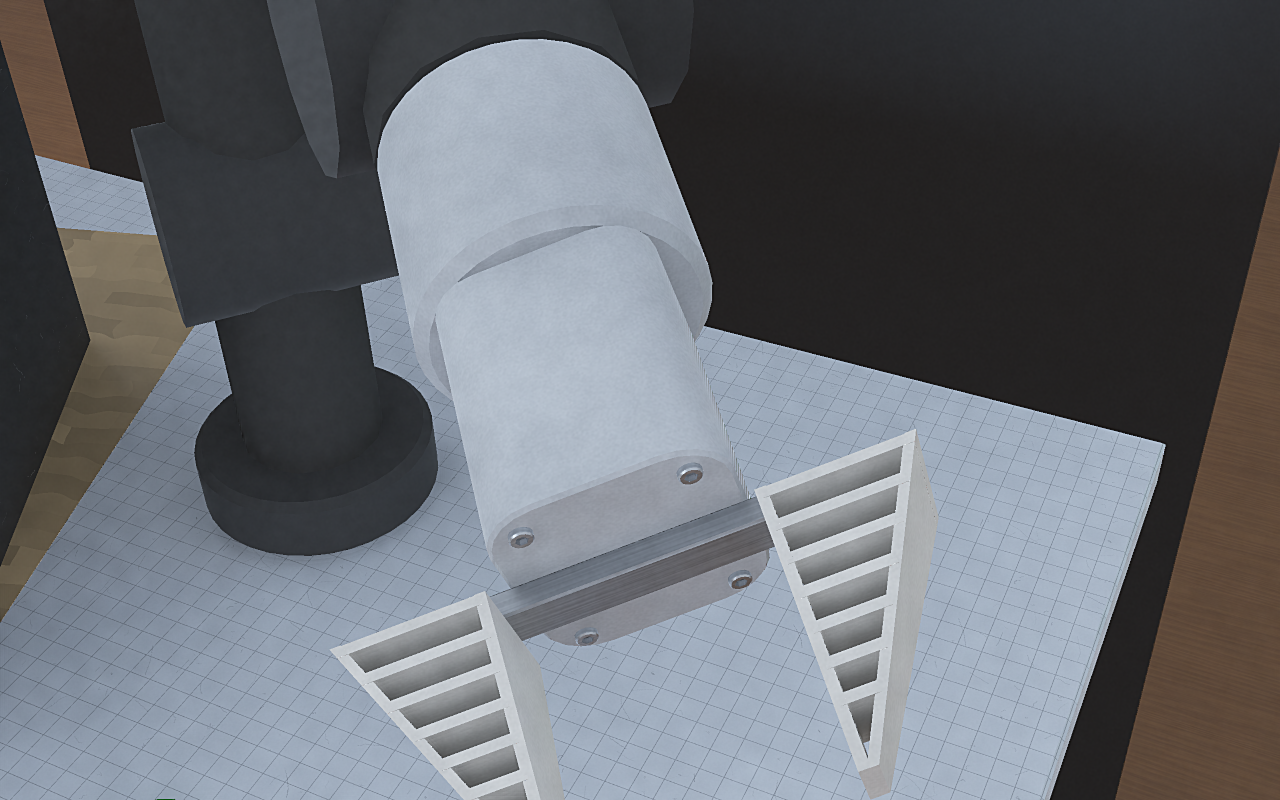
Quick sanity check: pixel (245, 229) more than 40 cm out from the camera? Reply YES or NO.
YES
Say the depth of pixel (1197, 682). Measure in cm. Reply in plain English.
Measured from the camera, pixel (1197, 682) is 152.2 cm away.
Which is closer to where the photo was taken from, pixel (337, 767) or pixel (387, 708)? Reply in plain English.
Of pixel (337, 767) and pixel (387, 708), the camera is closer to pixel (387, 708).
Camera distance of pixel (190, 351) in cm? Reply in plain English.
From where the picture was taken, pixel (190, 351) is about 90.9 cm away.
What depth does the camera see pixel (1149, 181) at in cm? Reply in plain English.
The camera sees pixel (1149, 181) at a depth of 100.2 cm.
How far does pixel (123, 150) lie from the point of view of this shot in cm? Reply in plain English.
The estimated depth of pixel (123, 150) from the camera is 140.7 cm.
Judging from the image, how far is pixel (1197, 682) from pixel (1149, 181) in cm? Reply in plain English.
The vector from pixel (1197, 682) to pixel (1149, 181) has a length of 69.0 cm.
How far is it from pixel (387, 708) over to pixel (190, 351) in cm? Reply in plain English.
From pixel (387, 708) to pixel (190, 351) it is 65.1 cm.
